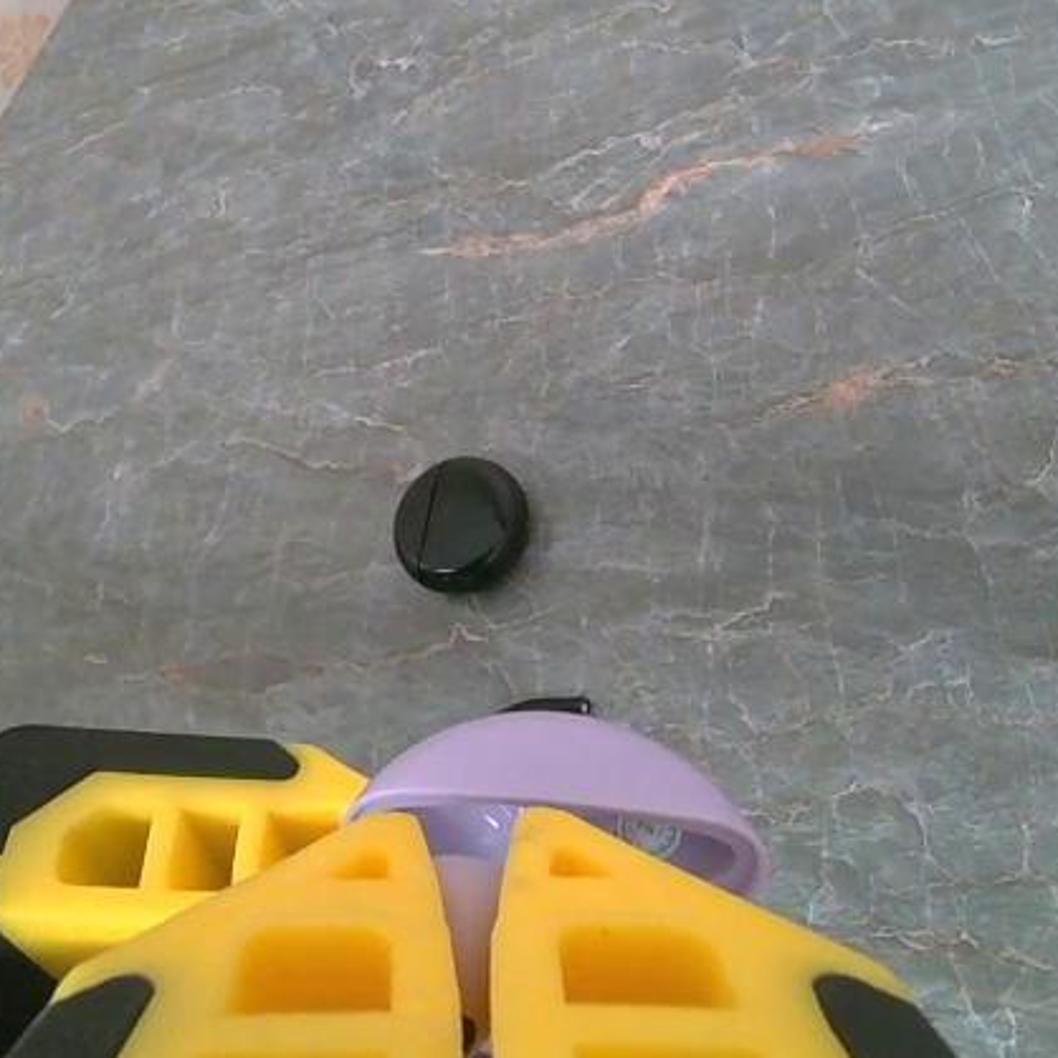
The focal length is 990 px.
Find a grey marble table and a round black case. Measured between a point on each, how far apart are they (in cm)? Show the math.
Grey marble table: at (874, 224), depth ≈ 33.7 cm
Round black case: at (461, 525), depth ≈ 33.6 cm
Offset across the image ≈ 17.5 cm
Depth offset = 33.7 - 33.6 = 0.1 cm
Total distance = √(offset across the image² + depth offset²) = √(17.5² + 0.1²) = 17.5 cm
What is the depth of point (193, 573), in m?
0.40
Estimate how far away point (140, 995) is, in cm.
6.1
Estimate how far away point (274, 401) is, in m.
0.42
